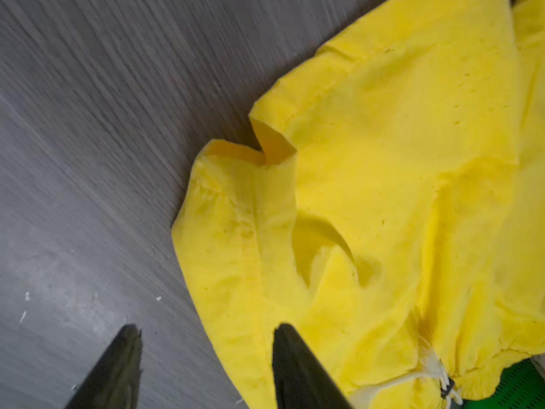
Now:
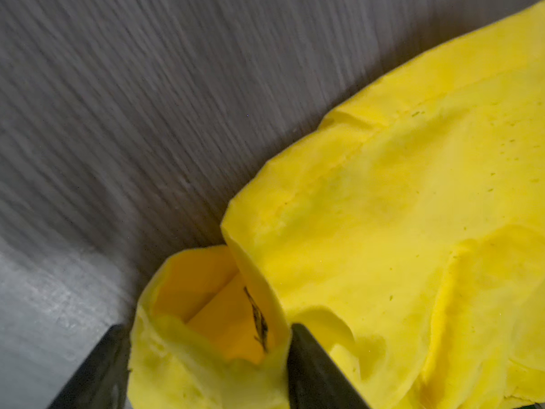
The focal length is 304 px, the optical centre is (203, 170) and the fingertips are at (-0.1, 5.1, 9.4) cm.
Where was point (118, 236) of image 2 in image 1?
[172, 122]
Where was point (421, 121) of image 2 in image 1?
[392, 56]
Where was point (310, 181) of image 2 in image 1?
[310, 99]
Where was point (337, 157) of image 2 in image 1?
[329, 81]
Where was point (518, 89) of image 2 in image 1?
[463, 29]
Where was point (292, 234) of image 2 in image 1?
[297, 140]
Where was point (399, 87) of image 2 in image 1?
[373, 27]
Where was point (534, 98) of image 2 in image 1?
[477, 36]
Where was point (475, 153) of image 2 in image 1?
[439, 86]
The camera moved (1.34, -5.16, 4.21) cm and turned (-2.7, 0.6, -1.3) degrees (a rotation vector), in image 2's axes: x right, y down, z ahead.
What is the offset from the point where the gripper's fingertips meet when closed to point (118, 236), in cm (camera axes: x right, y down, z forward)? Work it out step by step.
Match in image 1: (172, 122)
Lens distortion: small
Corrected for the turn = (172, 122) rotated by (2.7, -0.6, 1.3) degrees = (170, 106)
Shift in y = 106 - 236 = -130 px
Pixels from centre = 106 - 170 = -64 px
Depth = (focal length * move down - pixels from centre * move ahead) / shift = (304 * (-5.16) - (-64) * 4.21) / (-130) = (-1568.64 - (-269.44)) / (-130) = -1299.2 / (-130) = 10.0 cm
Right of the camera ≈ -2.8 cm
Down from the camera ≈ 2.0 cm
Offset = (right, down, depth) - fingertips = (-2.8, 2.0, 10.0) - (-0.1, 5.1, 9.4) = (-2.7, -3.1, 0.6) cm
Would the fingertips close on that exact spot? no
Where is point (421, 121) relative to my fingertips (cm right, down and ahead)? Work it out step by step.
Match in image 1: (392, 56)
Lens distortion: small, but non-square pixels can throw off triangulation
Depth ≈ 13.6 cm
Right of the camera = (x - centre x) * depth / focal length = (421 - 203) * 13.6 / 304 = 9.8 cm
Down from the camera = (y - centre y) * depth / focal length = (121 - 170) * 13.6 / 304 = -2.2 cm
Offset = (right, down, depth) - fingertips = (9.8, -2.2, 13.6) - (-0.1, 5.1, 9.4) = (9.9, -7.3, 4.2) cm
Would the fingertips close on that exact spot? no
